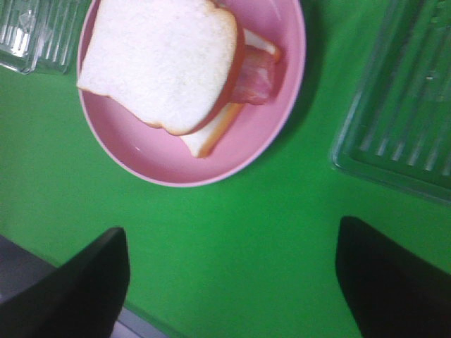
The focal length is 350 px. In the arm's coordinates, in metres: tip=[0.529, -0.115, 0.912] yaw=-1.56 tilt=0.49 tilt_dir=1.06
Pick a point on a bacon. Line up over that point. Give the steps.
Bacon: at (252, 89)
Spot straight below the gripper: (314, 170)
Error right in the picture ≈ -0.044 m
Error up in the picture ≈ 0.062 m
Picture right, in the arm's axes = (cos(yaw), sin(yaw)) = (cos(-1.56), sin(-1.56)) = (0.011, -1.000)
Picture up, in the arm's axes = (-sin(yaw), cos(yaw)) = (1.000, 0.011)
Move = error right × picture right + error up × picture up = -0.044 × (0.011, -1.000) + 0.062 × (1.000, 0.011) = (0.062, 0.045) m
Goal = tip + move = (0.529, -0.115) + (0.062, 0.045) = (0.591, -0.070) m
Distance to move = √(0.062² + 0.045²) = 0.077 m
Lined up before the move (within 0.02 m)? 0.077 ≥ 0.02, so no
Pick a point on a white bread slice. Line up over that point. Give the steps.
White bread slice: at (165, 58)
Spot straight below the gripper: (314, 170)
Error right in the picture ≈ -0.105 m
Error up in the picture ≈ 0.085 m
Picture right, in the arm's axes = (cos(yaw), sin(yaw)) = (cos(-1.56), sin(-1.56)) = (0.011, -1.000)
Picture up, in the arm's axes = (-sin(yaw), cos(yaw)) = (1.000, 0.011)
Move = error right × picture right + error up × picture up = -0.105 × (0.011, -1.000) + 0.085 × (1.000, 0.011) = (0.084, 0.106) m
Goal = tip + move = (0.529, -0.115) + (0.084, 0.106) = (0.613, -0.009) m
Distance to move = √(0.084² + 0.106²) = 0.135 m
Lined up before the move (within 0.02 m)? 0.135 ≥ 0.02, so no
